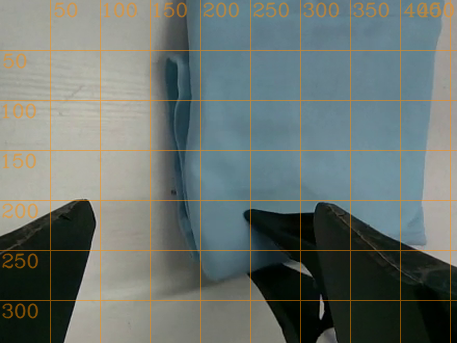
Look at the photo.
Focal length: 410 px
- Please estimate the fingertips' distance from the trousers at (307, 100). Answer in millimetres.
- Distance is 246mm.
